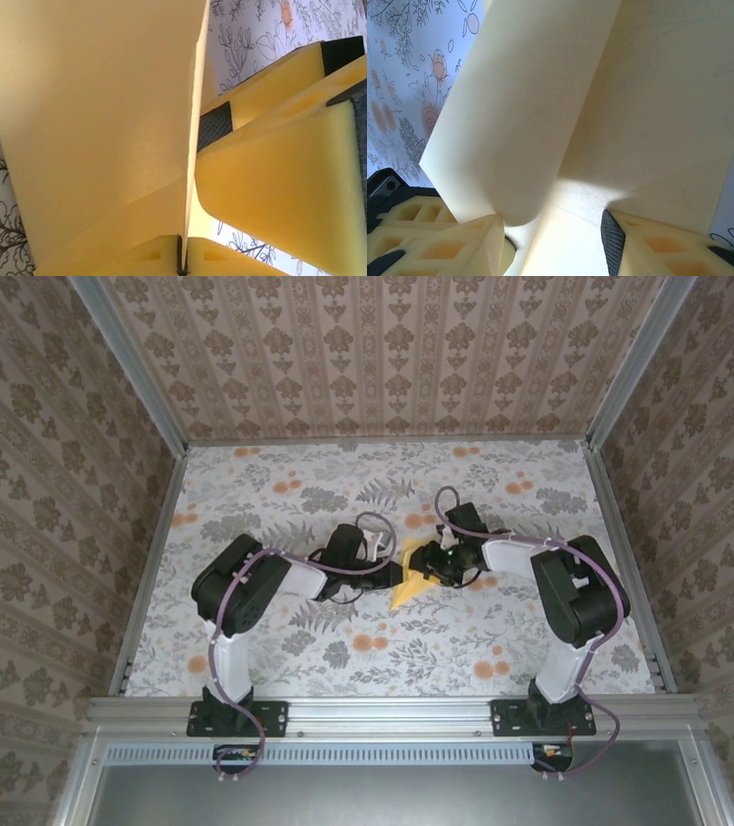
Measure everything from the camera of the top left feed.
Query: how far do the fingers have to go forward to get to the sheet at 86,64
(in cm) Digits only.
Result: 3.0
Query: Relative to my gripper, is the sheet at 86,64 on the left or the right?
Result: left
